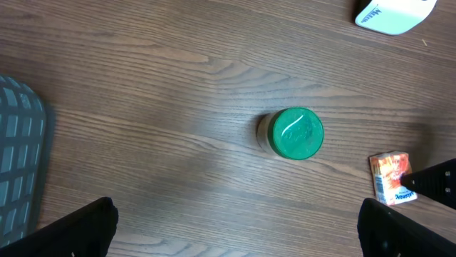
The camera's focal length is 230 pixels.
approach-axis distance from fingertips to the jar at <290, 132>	18 cm
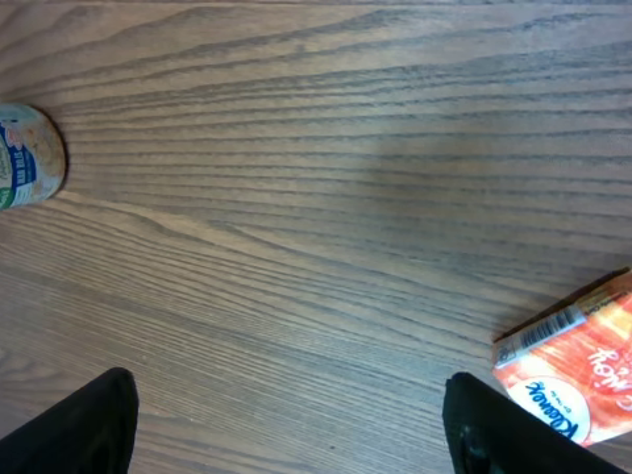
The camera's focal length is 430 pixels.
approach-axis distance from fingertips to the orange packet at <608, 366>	7 cm
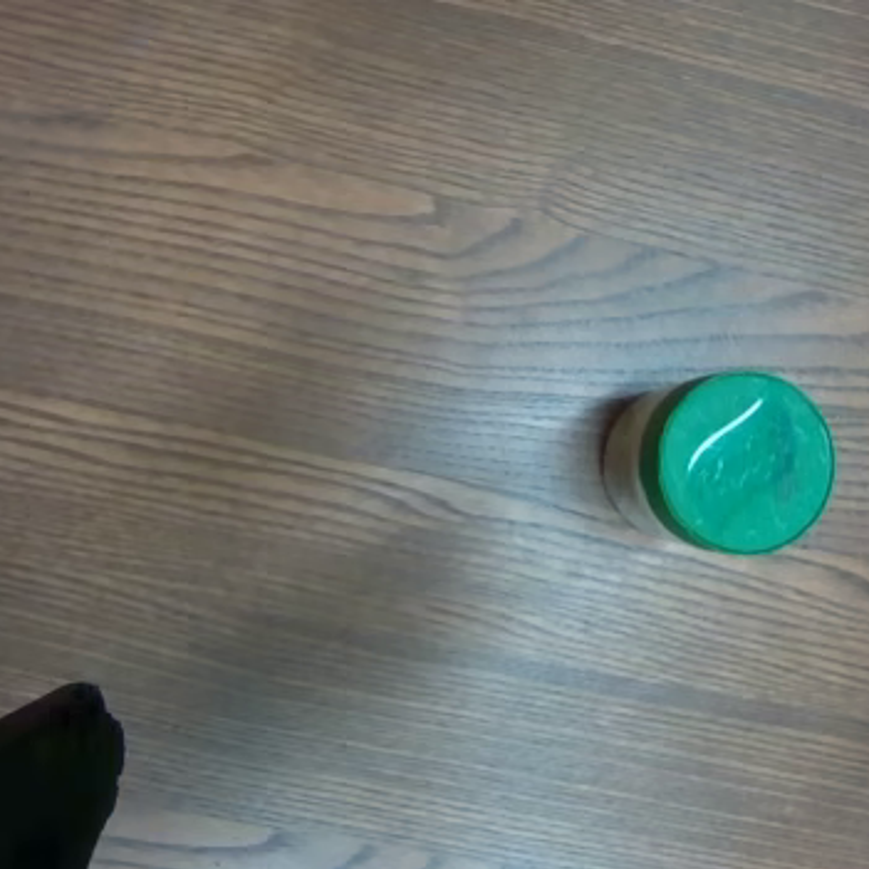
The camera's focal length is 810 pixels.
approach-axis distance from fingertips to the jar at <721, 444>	18 cm
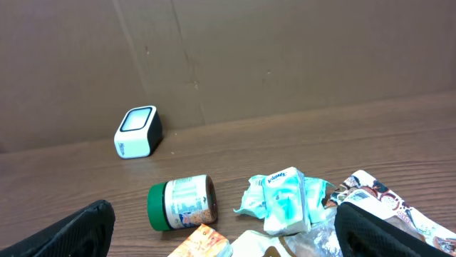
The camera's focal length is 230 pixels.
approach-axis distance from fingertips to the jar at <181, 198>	16 cm
